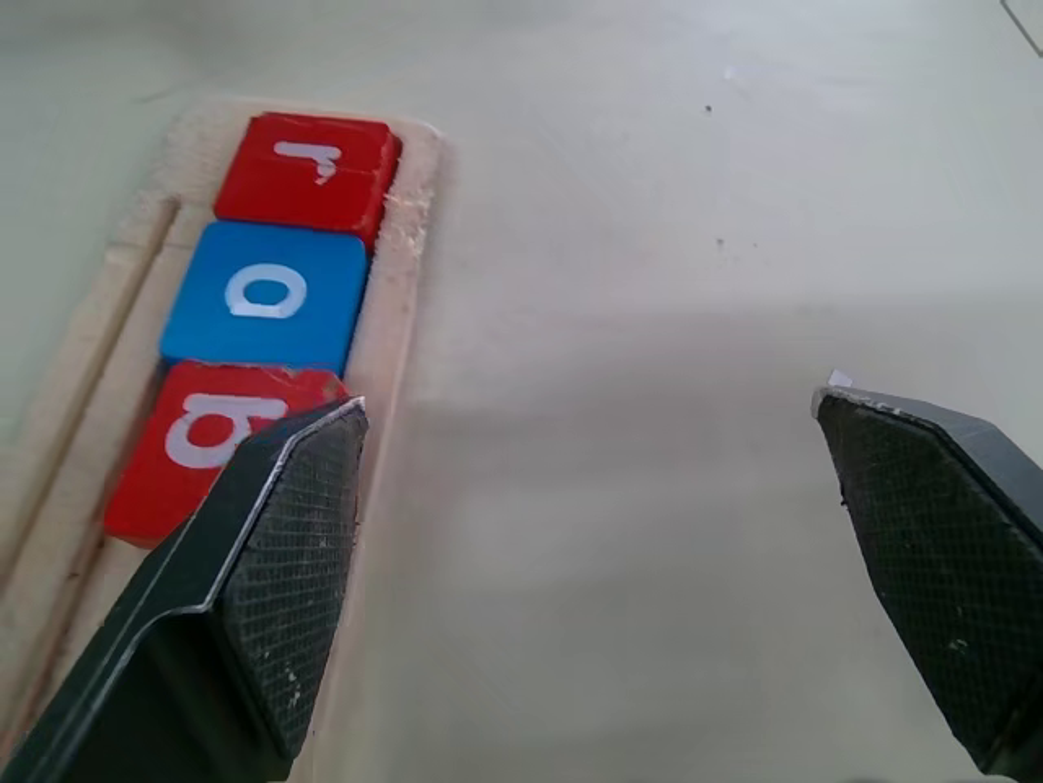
Query: what move in the camera's directions, left/right, up/down and forward/back, gets the blue block at pixel (269, 294) to where the red tile at pixel (310, 172) is? I need it in cm.
Result: 0.3 to the right, 2.8 up, 1.5 forward
Query: Is the blue block at pixel (269, 294) narrow enough for the jaws at an opening of 7.5 centimeters? Yes or no?
Result: Yes
Query: Does the red tile at pixel (310, 172) have a width above 7 centimeters? Yes or no?
Result: No
